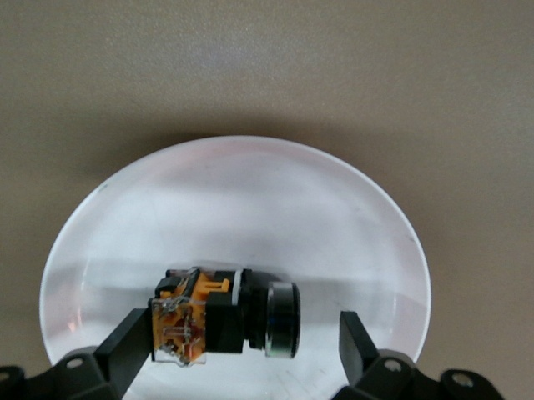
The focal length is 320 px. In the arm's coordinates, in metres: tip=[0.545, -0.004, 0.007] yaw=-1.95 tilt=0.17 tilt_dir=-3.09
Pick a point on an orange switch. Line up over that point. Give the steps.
Orange switch: at (221, 313)
Spot straight below the gripper: (247, 318)
Offset right in the picture ≈ -0.012 m
Offset up in the picture ≈ 0.016 m
Picture right, in the arm's axes = (cos(yaw), sin(yaw)) = (cos(-1.95), sin(-1.95)) = (-0.370, -0.929)
Picture up, in the arm's axes = (-sin(yaw), cos(yaw)) = (0.929, -0.370)
Move = offset right · picture right + offset up · picture up = -0.012 · (-0.370, -0.929) + 0.016 · (0.929, -0.370) = (0.019, 0.005) m
New position = tip + move = (0.545, -0.004) + (0.019, 0.005) = (0.564, 0.001) m
Distance to move = √(0.019² + 0.005²) = 0.01965 m
Lined up already (within 0.02 m)? 0.01965 < 0.02, so yes
